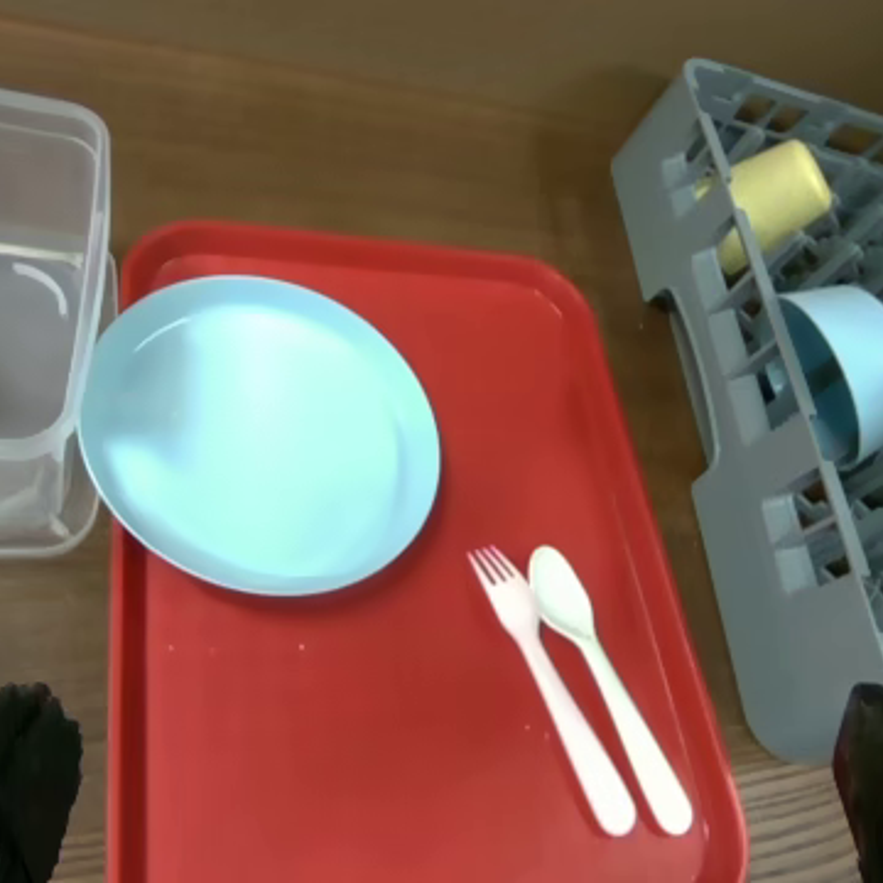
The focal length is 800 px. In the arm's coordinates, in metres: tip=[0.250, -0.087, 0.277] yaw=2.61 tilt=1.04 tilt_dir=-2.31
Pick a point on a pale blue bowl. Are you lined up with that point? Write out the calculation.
Pale blue bowl: at (849, 369)
Going straight down, the gripper lands at: (218, 865)
Offset right in the image ≈ 0.291 m
Offset up in the image ≈ 0.243 m
Image right, in the arm's axes = (cos(yaw), sin(yaw)) = (cos(2.61), sin(2.61)) = (-0.862, 0.507)
Image up, in the arm's axes = (-sin(yaw), cos(yaw)) = (-0.507, -0.862)
Move = offset right × image right + offset up × image up = 0.291 × (-0.862, 0.507) + 0.243 × (-0.507, -0.862) = (-0.374, -0.062) m
New position = tip + move = (0.250, -0.087) + (-0.374, -0.062) = (-0.124, -0.149) m
Distance to move = √((-0.374)² + (-0.062)²) = 0.379 m
Lined up (within 0.02 m)? 0.379 ≥ 0.02, so no
